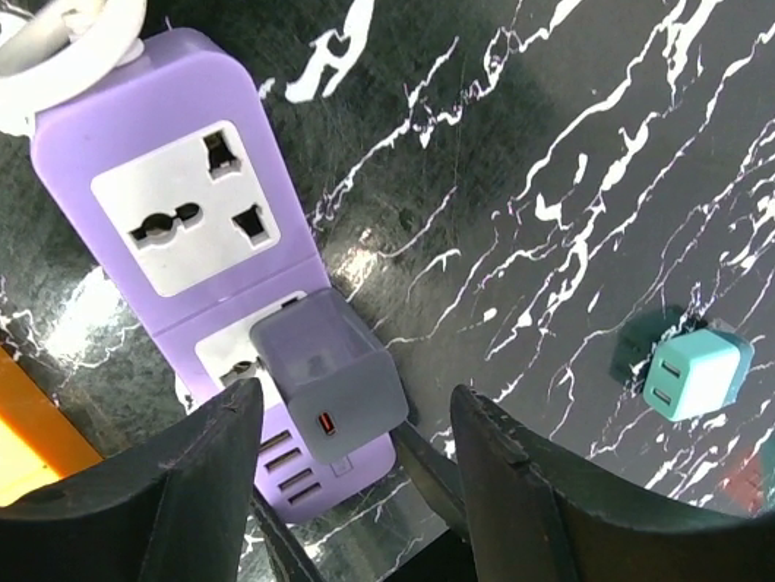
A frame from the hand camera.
**If a robot misplaced the purple power strip at (184,85) onto the grey charger at (335,376)'s location, which direction in the image fixes it, left or right?**
Left.

**Which of the purple power strip at (184,85) or the grey charger at (335,376) leaves more empty space between itself and the top of the image?**
The grey charger.

**For someone facing the lens head-on, which arm, right or left, would have to reach across their body to touch the purple power strip at (184,85)?**
Left.

**Is the gripper's left side, from the camera's view, the side facing the teal plug at (699,369)?**
No.

**Hand placement for shoving the teal plug at (699,369) toward the gripper: right or left side of it, from the camera's view?**
Right.

**Viewing this photo on a small screen that starts at the top and scrolls down, which of the purple power strip at (184,85) or the teal plug at (699,369) comes into view last?**
The teal plug.

